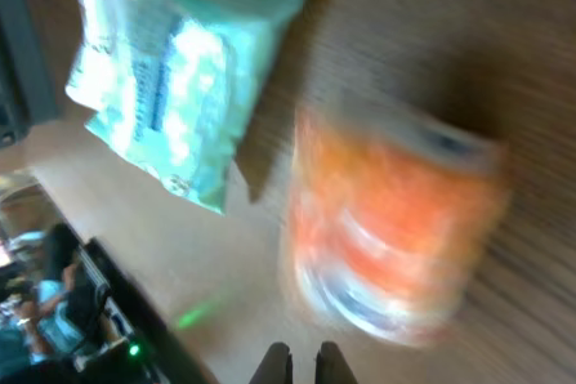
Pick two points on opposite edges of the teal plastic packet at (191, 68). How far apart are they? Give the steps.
Real size ≈ 5.6 cm
Endpoints: (117, 40), (258, 94)
Size in the image = sqrt((258 - 117)^2 + (94 - 40)^2) = 151 px
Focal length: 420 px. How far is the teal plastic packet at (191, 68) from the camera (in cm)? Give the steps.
Depth = focal length * real size / size in the image = 420 * 5.6 / 151 = 15.6 cm
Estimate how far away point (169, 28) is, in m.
0.149
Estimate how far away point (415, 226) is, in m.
0.107
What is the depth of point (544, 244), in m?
0.115
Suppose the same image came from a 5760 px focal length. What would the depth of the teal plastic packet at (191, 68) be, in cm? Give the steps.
Depth = focal length * real size / size in the image = 5760 * 5.6 / 151 = 213.6 cm
